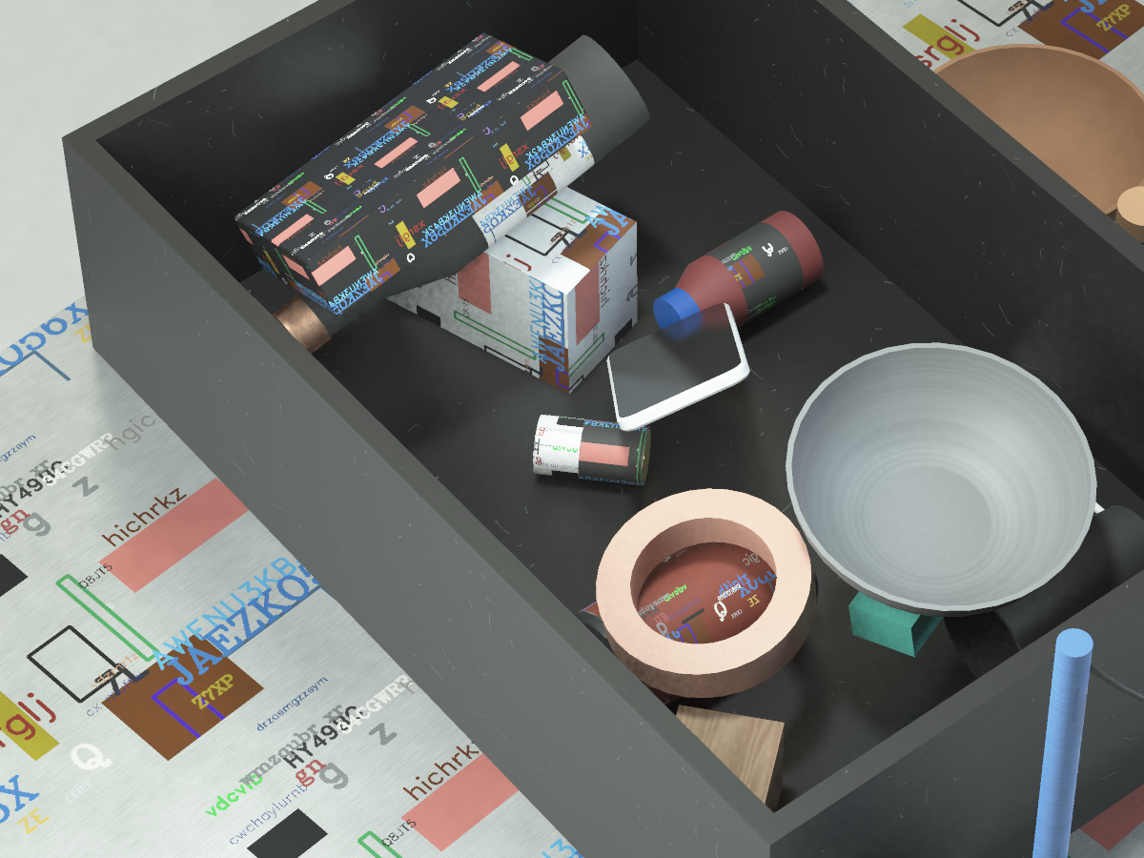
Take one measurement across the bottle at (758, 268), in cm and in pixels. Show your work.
Physical size ≈ 10.1 cm
Opposite edges: (661, 327), (812, 236)
Size in the image = √((812 - 661)² + (327 - 236)²) = 176 px
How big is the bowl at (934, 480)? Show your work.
Physical size ≈ 15.8 cm
Opposite edges: (787, 480), (1095, 480)
Size in the image = 1095 - 787 = 308 px
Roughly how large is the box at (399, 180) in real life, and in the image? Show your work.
Physical size ≈ 18.7 cm
Opposite edges: (274, 275), (553, 65)
Size in the image = √((553 - 274)² + (275 - 65)²) = 349 px
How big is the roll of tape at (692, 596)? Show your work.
Physical size ≈ 11.0 cm
Opposite edges: (601, 619), (810, 567)
Size in the image = √((810 - 601)² + (619 - 567)²) = 215 px
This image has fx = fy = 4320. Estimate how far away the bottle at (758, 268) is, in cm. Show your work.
Depth = focal length × physical size / size in the image = 4320 × 10.1 / 176 = 247.9 cm
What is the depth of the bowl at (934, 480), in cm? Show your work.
Depth = focal length × physical size / size in the image = 4320 × 15.8 / 308 = 221.6 cm
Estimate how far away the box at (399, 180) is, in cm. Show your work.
Depth = focal length × physical size / size in the image = 4320 × 18.7 / 349 = 231.5 cm
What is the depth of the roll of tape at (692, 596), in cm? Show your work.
Depth = focal length × physical size / size in the image = 4320 × 11.0 / 215 = 221.0 cm
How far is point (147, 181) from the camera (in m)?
2.386
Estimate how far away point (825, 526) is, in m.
2.232
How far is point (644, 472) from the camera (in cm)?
238.1
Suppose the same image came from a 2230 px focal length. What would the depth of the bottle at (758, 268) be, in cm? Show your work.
Depth = focal length × physical size / size in the image = 2230 × 10.1 / 176 = 128.0 cm
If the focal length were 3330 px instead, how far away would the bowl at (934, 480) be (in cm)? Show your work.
Depth = focal length × physical size / size in the image = 3330 × 15.8 / 308 = 170.8 cm
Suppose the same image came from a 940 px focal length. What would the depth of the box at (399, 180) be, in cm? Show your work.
Depth = focal length × physical size / size in the image = 940 × 18.7 / 349 = 50.4 cm
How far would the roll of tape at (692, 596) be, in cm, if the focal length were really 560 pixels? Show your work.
Depth = focal length × physical size / size in the image = 560 × 11.0 / 215 = 28.7 cm
